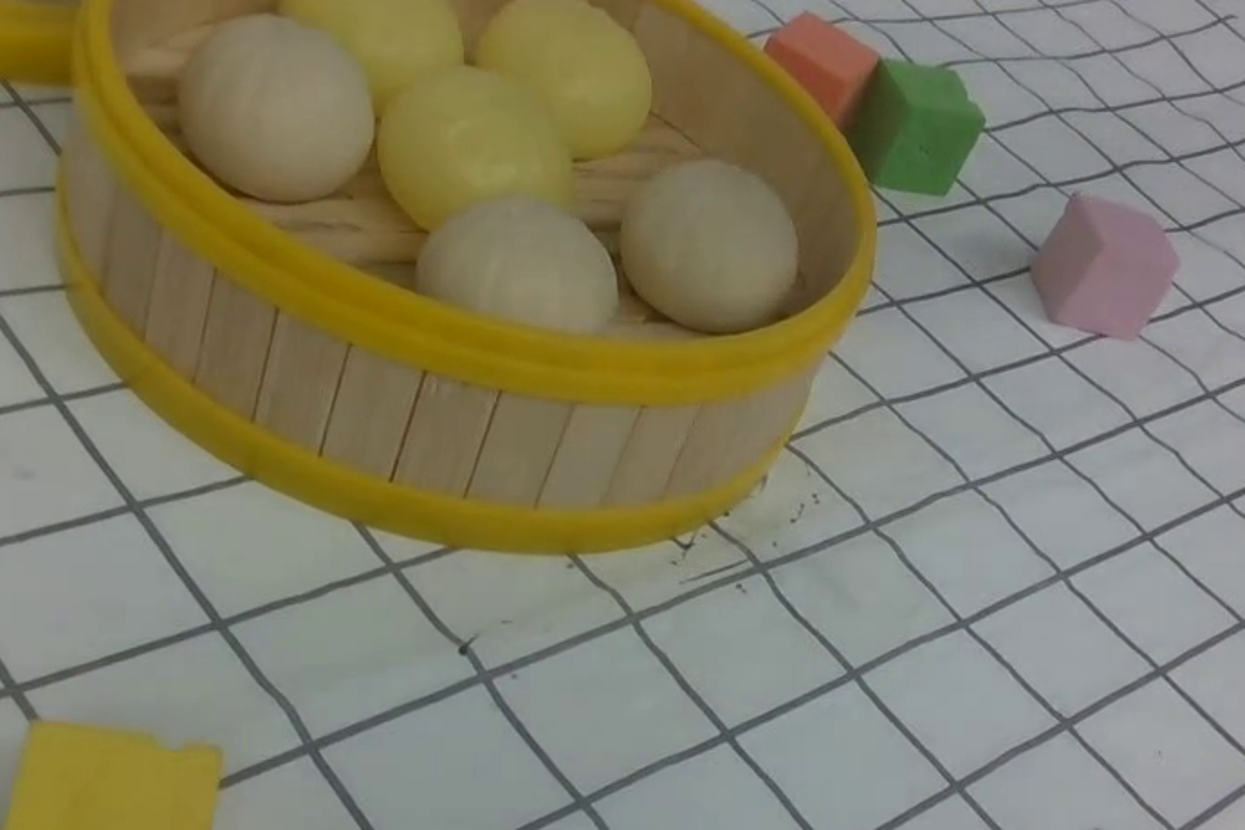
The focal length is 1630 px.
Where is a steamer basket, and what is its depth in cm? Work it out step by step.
Position in the image: (488, 433)
Endpoints: (74, 76), (815, 372)
Size in pixels = sqrt((815 - 74)^2 + (372 - 76)^2) = 798 px
Actual size: about 19.5 cm
Depth = focal length * actual size / size in pixels = 1630 * 19.5 / 798 = 39.8 cm
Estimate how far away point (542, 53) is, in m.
0.491
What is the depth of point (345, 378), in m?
0.377
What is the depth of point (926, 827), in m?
0.390
